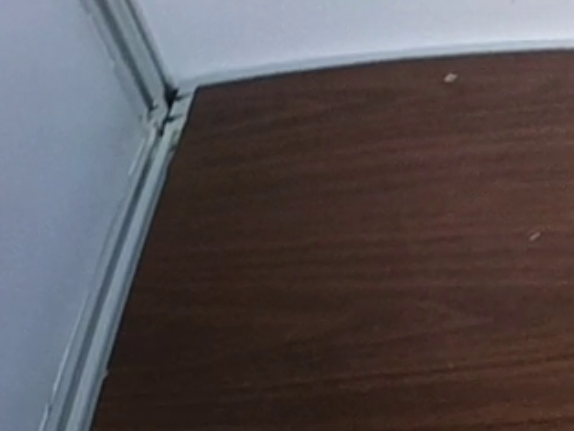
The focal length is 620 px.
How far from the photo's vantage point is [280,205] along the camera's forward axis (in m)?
0.379

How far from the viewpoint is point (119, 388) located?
311 millimetres

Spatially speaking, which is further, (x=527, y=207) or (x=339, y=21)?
(x=339, y=21)

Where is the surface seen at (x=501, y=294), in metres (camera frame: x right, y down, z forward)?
(0.109, 0.038, 0.297)

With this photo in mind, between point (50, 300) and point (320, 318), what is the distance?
179 mm

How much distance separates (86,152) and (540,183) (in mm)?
313

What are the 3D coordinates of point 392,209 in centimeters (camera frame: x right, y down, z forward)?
(6.1, -0.4, 35.5)

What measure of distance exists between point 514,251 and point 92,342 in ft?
0.794

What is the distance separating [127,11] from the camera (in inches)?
18.87

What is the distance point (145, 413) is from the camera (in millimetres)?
296

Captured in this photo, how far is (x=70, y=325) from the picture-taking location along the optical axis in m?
0.385

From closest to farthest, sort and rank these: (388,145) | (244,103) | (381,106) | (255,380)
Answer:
(255,380) → (388,145) → (381,106) → (244,103)

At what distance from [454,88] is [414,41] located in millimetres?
83

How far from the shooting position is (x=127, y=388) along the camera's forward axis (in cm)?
30.9

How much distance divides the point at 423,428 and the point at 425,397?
16mm

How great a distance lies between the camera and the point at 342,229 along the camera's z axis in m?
0.353

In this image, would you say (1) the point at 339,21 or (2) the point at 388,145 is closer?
(2) the point at 388,145

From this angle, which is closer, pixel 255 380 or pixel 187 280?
pixel 255 380

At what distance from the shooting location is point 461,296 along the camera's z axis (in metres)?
0.302

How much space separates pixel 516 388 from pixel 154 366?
185 mm

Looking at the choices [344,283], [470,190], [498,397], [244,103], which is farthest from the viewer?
[244,103]

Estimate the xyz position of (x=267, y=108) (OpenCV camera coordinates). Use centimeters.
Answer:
(-1.4, -8.0, 45.6)

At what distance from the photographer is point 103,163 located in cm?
46.0
